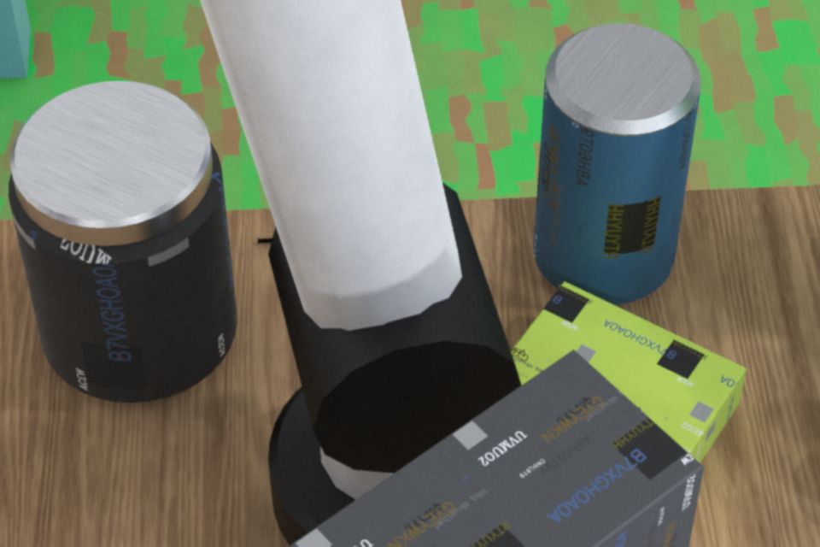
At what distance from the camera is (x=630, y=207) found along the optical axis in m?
0.900

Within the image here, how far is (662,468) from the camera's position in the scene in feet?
2.097

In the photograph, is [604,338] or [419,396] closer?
[419,396]

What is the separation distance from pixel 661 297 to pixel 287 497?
21.4 cm

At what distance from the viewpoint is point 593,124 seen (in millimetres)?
866

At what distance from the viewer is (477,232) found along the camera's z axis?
3.234ft

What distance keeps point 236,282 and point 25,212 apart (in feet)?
0.458

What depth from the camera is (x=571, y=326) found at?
916mm

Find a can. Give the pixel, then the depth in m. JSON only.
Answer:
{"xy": [614, 160], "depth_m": 0.877}

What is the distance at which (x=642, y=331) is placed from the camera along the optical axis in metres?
0.914

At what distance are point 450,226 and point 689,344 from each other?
198 mm

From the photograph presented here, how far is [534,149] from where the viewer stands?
7.561ft

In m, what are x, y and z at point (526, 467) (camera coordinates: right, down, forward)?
(0.036, 0.060, 0.640)

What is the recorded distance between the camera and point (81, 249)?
0.842 meters

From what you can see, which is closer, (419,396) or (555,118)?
(419,396)

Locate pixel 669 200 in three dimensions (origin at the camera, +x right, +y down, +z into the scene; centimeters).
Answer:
(11.3, -3.2, 91.0)

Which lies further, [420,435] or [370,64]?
[420,435]

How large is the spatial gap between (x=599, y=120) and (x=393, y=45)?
8.73 inches
